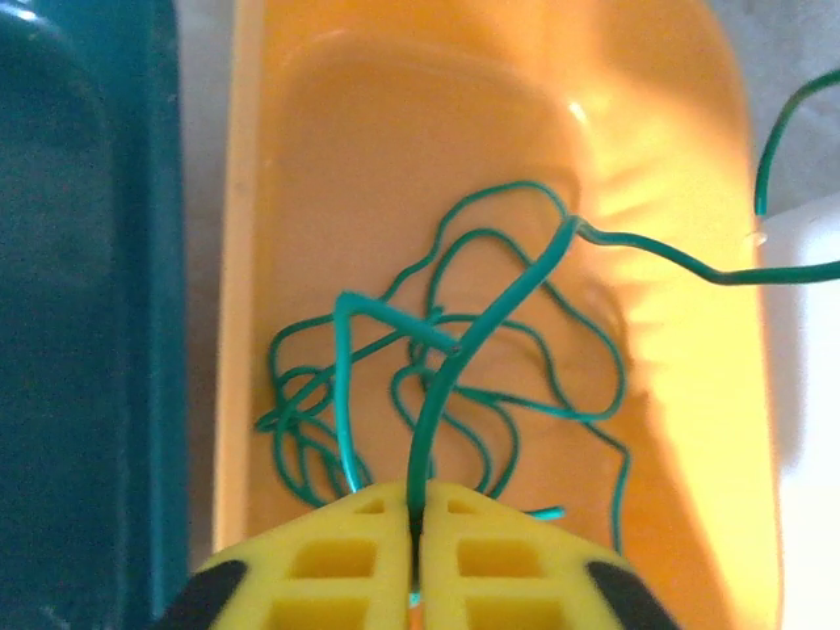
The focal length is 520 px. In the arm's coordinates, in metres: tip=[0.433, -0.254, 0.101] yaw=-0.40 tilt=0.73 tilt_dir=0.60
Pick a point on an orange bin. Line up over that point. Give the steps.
Orange bin: pixel (383, 110)
Where the gripper would land: (310, 459)
Offset right in the picture ≈ 0.023 m
Offset up in the picture ≈ 0.122 m
Picture right, in the arm's axes = (cos(yaw), sin(yaw)) = (cos(-0.40), sin(-0.40)) = (0.921, -0.389)
Picture up, in the arm's axes = (-sin(yaw), cos(yaw)) = (0.389, 0.921)
Move = offset right × picture right + offset up × picture up = 0.023 × (0.921, -0.389) + 0.122 × (0.389, 0.921) = (0.069, 0.103) m
New position = tip + move = (0.433, -0.254) + (0.069, 0.103) = (0.502, -0.151) m
Length of the move = √(0.069² + 0.103²) = 0.124 m
Already lined up (within 0.02 m)? 0.124 ≥ 0.02, so no
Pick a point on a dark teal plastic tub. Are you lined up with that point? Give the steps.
Dark teal plastic tub: pixel (92, 252)
Where the gripper would land: (310, 459)
Offset right in the picture ≈ -0.063 m
Offset up in the picture ≈ 0.060 m
Picture right, in the arm's axes = (cos(yaw), sin(yaw)) = (cos(-0.40), sin(-0.40)) = (0.921, -0.389)
Picture up, in the arm's axes = (-sin(yaw), cos(yaw)) = (0.389, 0.921)
Move = offset right × picture right + offset up × picture up = -0.063 × (0.921, -0.389) + 0.060 × (0.389, 0.921) = (-0.035, 0.080) m
New position = tip + move = (0.433, -0.254) + (-0.035, 0.080) = (0.398, -0.174) m
Length of the move = √((-0.035)² + 0.080²) = 0.087 m
Lined up (within 0.02 m)? 0.087 ≥ 0.02, so no
